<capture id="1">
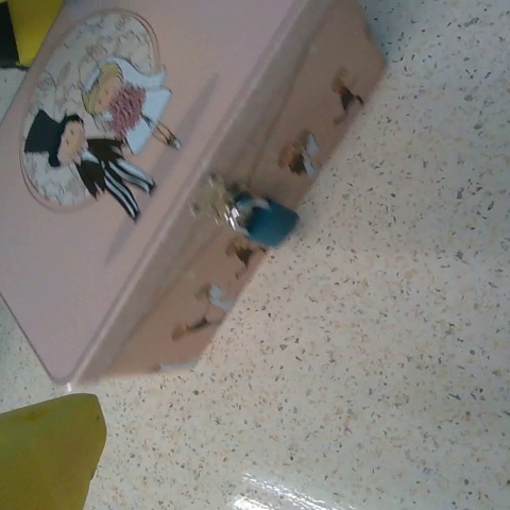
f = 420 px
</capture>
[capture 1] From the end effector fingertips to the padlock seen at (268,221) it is 5.3 in.
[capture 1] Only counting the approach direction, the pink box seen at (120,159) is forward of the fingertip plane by 5.3 in.
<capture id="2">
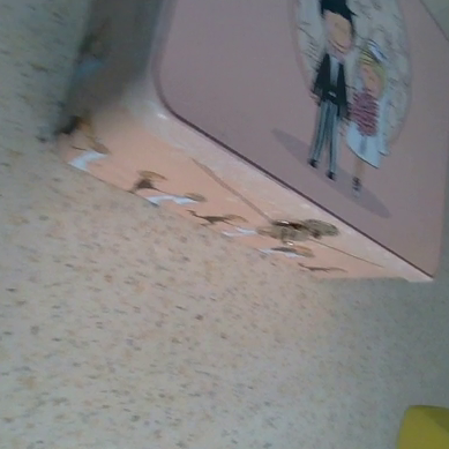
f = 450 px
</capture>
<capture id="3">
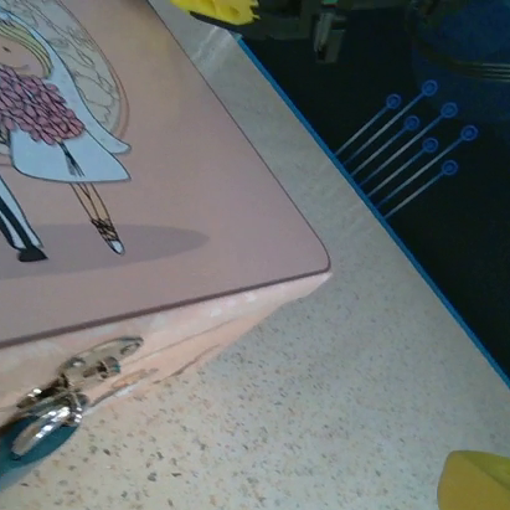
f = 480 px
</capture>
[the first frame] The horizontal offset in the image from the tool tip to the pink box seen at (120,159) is 3.6 in to the left.
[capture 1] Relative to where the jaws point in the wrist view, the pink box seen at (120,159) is 1.0 in up.
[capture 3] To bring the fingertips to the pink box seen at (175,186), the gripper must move 0.4 in to the left, 1.4 in up and 3.1 in forward.
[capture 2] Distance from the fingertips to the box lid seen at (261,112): 5.5 in.
